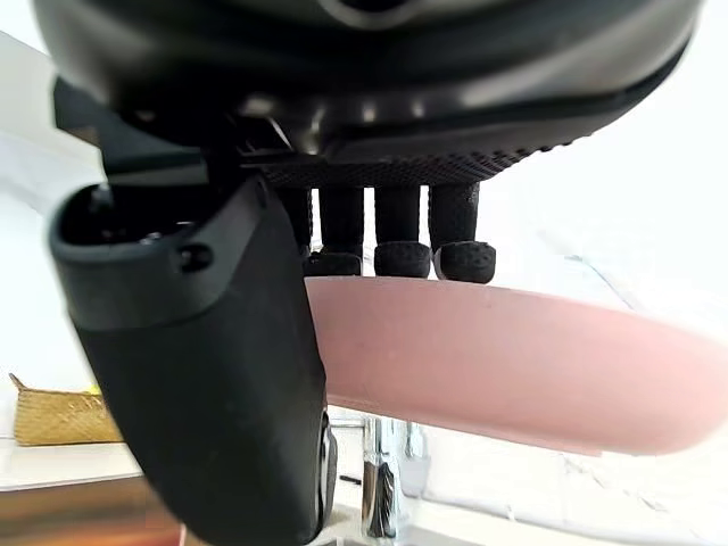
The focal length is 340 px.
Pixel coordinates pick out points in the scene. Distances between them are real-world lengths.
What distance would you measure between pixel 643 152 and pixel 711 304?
0.549 feet

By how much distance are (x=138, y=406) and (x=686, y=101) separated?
0.509 meters

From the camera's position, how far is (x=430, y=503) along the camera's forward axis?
39.5cm

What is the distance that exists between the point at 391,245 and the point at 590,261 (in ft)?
1.075

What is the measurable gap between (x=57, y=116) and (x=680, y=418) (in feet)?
0.455

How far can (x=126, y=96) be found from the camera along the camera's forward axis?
48 mm

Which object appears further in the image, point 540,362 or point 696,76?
point 696,76

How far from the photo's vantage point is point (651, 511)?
28.7 centimetres

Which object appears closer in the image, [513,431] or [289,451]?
[289,451]

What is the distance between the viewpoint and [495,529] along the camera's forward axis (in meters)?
0.352

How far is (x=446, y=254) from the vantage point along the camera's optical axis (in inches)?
4.86

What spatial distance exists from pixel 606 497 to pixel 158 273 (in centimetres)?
40.6

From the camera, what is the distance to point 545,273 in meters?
0.391

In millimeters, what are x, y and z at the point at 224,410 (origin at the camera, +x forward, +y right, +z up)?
(51, -21, -19)

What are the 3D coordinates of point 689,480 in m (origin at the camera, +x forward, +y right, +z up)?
(0.278, 0.261, -0.164)

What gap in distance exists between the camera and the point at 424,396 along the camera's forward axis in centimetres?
8.2

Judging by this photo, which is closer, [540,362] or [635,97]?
[635,97]

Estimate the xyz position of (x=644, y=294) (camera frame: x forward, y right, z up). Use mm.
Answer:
(334, 264, -14)

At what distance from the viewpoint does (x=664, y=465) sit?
0.290 metres

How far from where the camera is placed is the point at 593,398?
82mm

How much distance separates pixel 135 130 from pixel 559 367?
0.310 ft

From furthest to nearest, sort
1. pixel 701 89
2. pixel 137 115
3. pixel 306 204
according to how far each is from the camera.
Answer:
pixel 701 89 → pixel 306 204 → pixel 137 115

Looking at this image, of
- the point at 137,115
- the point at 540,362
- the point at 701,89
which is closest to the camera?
the point at 137,115
